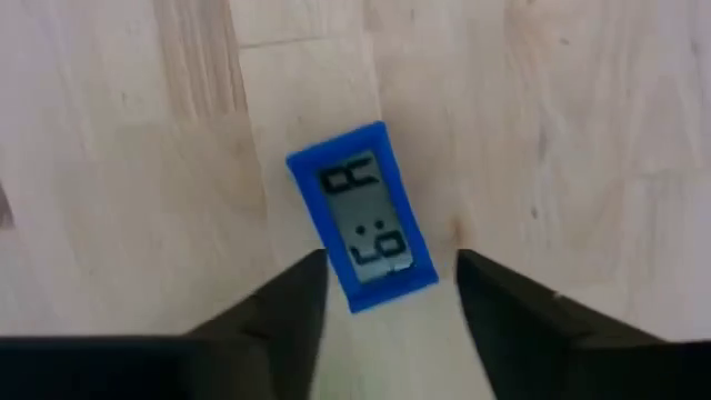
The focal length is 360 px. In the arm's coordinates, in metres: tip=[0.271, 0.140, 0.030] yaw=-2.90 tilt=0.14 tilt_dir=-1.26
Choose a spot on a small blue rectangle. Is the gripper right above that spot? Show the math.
Small blue rectangle: at (347, 172)
Where the gripper would land: (388, 246)
Offset right in the image ≈ -0.014 m
Offset up in the image ≈ 0.025 m
Image right, in the arm's axes = (cos(yaw), sin(yaw)) = (cos(-2.90), sin(-2.90)) = (-0.971, -0.239)
Image up, in the arm's axes = (-sin(yaw), cos(yaw)) = (0.239, -0.971)
Move = offset right × image right + offset up × image up = -0.014 × (-0.971, -0.239) + 0.025 × (0.239, -0.971) = (0.020, -0.021) m
Target = tip + move = (0.271, 0.140) + (0.020, -0.021) = (0.291, 0.119) m
Length of the move = √(0.020² + (-0.021)²) = 0.029 m
Lined up (within 0.02 m)? 0.029 ≥ 0.02, so no
